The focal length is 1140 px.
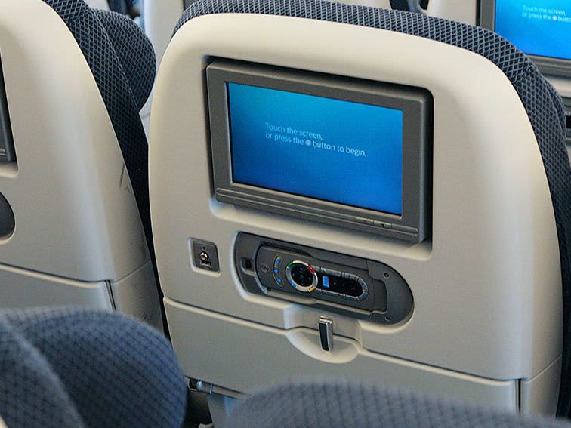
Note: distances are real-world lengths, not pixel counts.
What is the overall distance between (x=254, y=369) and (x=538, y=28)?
3.53ft

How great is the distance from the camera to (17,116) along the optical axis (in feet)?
6.13

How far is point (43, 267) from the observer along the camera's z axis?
2059mm

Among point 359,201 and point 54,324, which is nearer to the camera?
point 54,324

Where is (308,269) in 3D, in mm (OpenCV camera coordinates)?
(35, 87, 1797)

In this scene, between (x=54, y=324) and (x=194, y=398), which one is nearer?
(x=54, y=324)

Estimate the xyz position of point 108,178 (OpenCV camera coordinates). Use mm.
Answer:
(-305, -61, 1956)

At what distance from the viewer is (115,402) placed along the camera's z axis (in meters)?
1.05

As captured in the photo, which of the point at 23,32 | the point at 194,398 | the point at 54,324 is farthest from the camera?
the point at 194,398

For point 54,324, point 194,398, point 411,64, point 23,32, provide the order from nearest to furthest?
point 54,324 < point 411,64 < point 23,32 < point 194,398

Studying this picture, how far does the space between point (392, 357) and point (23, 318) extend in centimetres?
86

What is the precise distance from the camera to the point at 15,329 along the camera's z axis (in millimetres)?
878

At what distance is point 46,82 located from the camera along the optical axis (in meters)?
1.81

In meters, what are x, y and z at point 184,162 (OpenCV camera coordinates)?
(-0.16, -0.08, 1.77)

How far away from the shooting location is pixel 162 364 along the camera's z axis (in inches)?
42.7

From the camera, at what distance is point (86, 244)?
1985 millimetres

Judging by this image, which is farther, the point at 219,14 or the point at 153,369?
the point at 219,14

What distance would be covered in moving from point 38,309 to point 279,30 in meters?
0.68

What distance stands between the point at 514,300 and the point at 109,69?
772 mm

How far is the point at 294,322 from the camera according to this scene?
187cm

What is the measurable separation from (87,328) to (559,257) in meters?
0.88

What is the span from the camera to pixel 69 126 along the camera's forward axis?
1.86m

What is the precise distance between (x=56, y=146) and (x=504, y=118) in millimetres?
754
